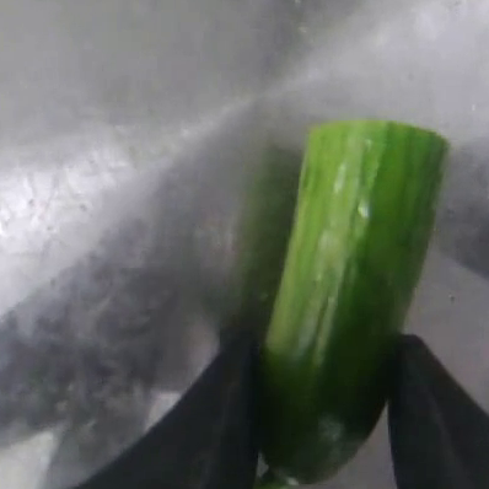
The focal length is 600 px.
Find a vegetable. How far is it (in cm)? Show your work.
Position in the image: (349, 297)
Opposite edges: (304, 483), (383, 121)
Apparent span = √((383 - 304)² + (483 - 121)²) = 371 px
Real span ≈ 6.4 cm
Distance from the camera = focal length × real span / apparent span = 600 × 6.4 / 371 = 10.4 cm
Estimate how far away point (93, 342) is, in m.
0.115
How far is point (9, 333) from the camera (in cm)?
11.0
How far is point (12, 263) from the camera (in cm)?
11.0
